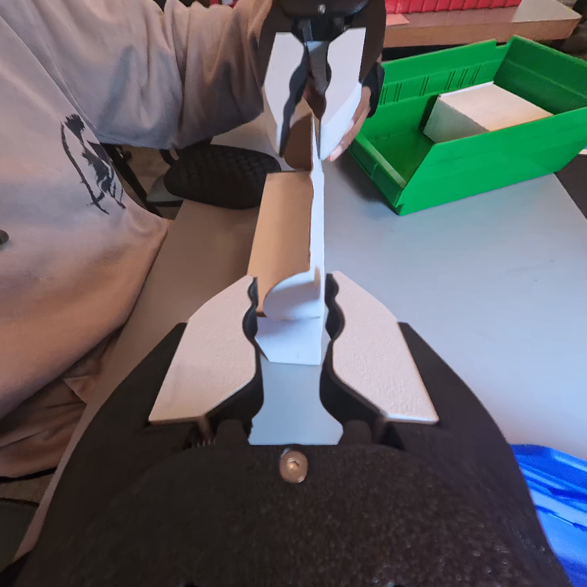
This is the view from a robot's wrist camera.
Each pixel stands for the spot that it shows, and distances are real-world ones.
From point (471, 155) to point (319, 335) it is 278 mm.
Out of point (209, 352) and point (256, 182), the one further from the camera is point (256, 182).
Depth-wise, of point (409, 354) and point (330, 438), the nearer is point (409, 354).
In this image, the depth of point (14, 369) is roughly 205 mm.
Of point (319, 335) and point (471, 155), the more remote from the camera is point (471, 155).
